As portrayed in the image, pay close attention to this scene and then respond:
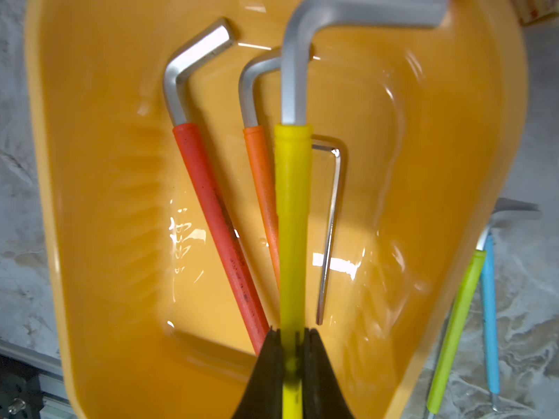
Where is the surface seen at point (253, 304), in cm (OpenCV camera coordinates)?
(-1.6, 5.5, 14.8)

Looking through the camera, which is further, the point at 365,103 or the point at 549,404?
the point at 549,404

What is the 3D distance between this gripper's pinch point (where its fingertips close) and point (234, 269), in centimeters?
6.3

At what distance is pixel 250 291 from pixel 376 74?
13.5cm

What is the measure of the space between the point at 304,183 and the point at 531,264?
16.1 cm

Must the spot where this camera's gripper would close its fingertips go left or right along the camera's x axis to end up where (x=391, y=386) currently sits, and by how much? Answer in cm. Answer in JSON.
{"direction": "right", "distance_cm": 4.2}

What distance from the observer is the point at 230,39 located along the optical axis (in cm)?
12.0

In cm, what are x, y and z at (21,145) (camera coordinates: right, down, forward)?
(-18.7, -4.3, 18.3)

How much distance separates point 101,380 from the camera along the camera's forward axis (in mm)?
147

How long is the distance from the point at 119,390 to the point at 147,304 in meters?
0.049

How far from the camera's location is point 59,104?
9.8 centimetres

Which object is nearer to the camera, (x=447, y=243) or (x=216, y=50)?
(x=447, y=243)

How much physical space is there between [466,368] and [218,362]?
18.1cm

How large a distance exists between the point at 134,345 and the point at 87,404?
0.033 meters

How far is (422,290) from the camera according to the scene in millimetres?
92

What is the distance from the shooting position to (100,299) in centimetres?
13.8

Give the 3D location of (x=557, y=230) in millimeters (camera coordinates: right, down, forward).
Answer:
(156, 11, 122)

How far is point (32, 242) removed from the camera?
20.6 centimetres

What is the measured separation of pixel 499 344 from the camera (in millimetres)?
146

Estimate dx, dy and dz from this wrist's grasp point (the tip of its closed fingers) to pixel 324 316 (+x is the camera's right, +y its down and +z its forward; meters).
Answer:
(0.026, 0.021, 0.070)

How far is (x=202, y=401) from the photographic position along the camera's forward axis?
17.3cm

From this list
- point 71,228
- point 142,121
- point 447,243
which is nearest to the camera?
point 447,243

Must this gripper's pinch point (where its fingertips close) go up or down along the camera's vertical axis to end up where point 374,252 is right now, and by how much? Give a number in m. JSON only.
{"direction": "up", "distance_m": 0.025}

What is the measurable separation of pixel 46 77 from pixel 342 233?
0.489 ft

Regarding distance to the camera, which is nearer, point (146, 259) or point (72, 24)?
point (72, 24)

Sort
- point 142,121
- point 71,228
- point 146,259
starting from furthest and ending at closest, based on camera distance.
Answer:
point 146,259 > point 142,121 > point 71,228

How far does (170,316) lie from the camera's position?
19.2 centimetres
